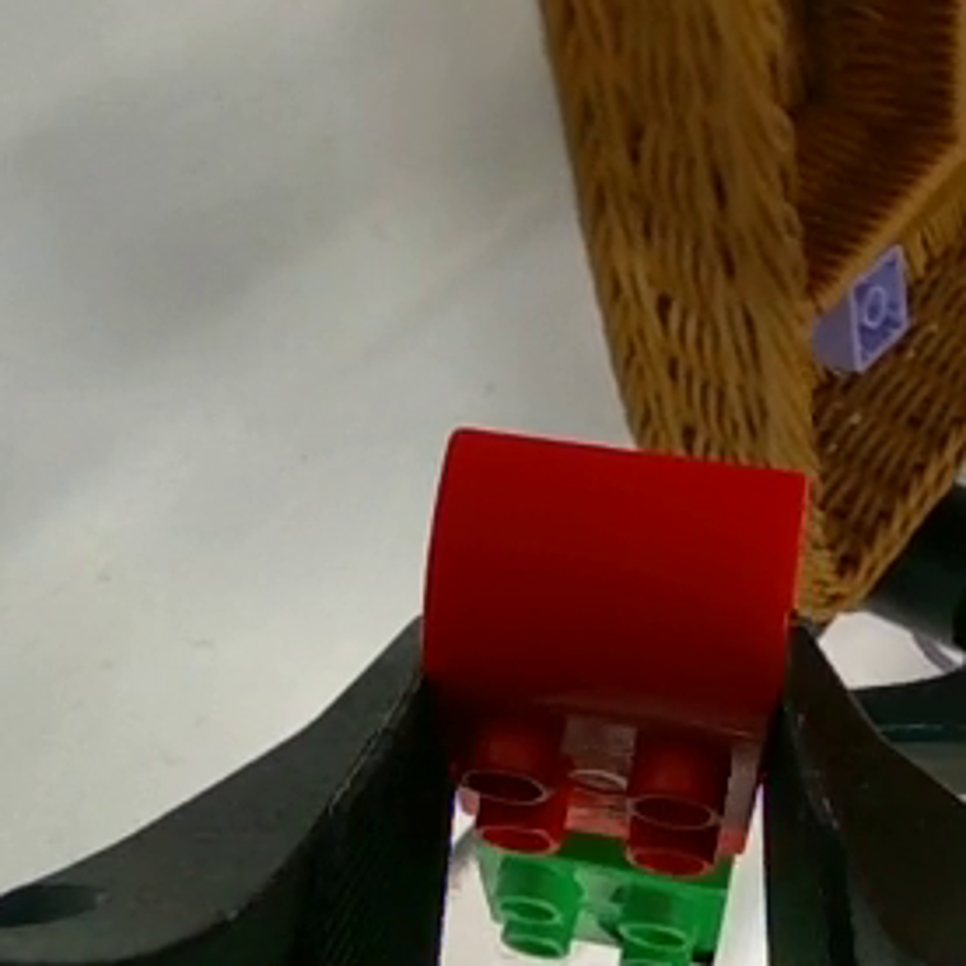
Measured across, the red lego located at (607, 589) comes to 3 centimeters.
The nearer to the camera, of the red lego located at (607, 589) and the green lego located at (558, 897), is the red lego.
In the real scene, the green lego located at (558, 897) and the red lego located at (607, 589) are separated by 7 centimeters, point to point.
